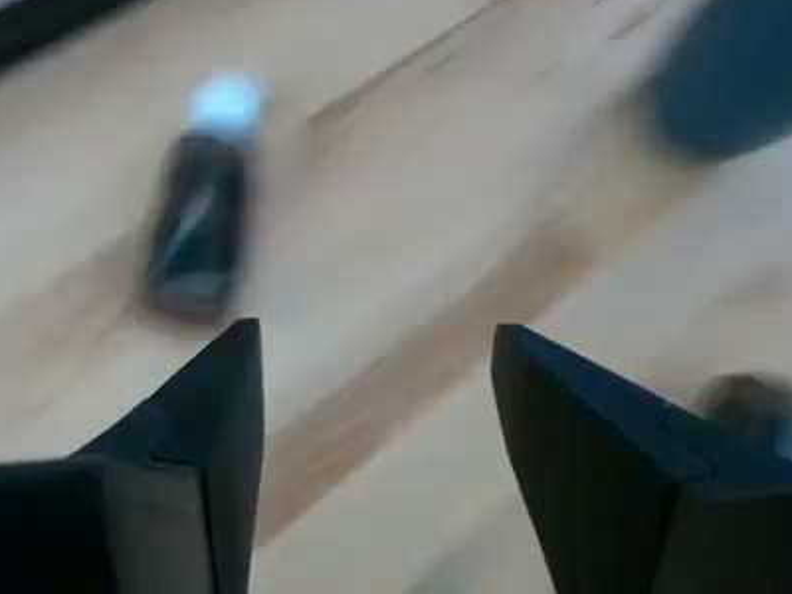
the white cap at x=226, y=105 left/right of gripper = left
